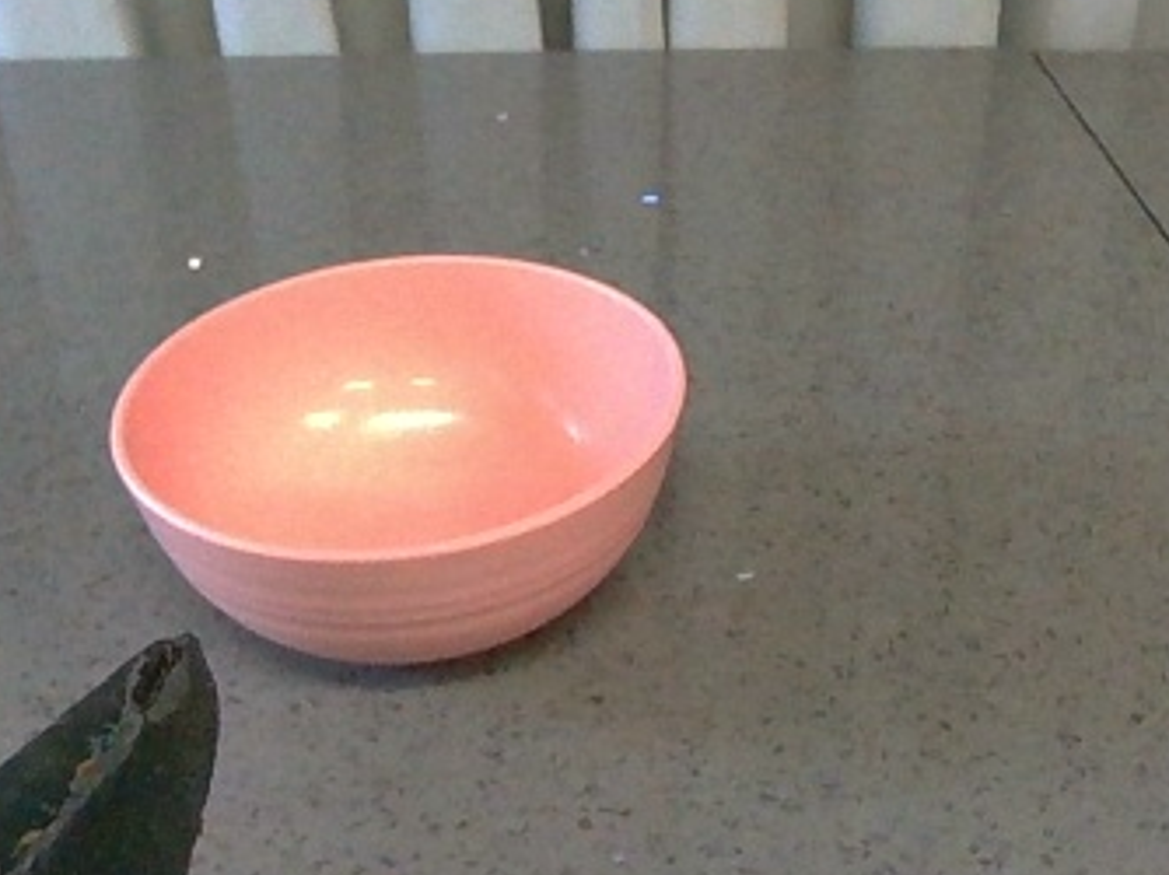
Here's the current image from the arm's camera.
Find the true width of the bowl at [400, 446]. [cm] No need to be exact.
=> 12 cm.
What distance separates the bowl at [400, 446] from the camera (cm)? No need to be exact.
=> 39 cm.
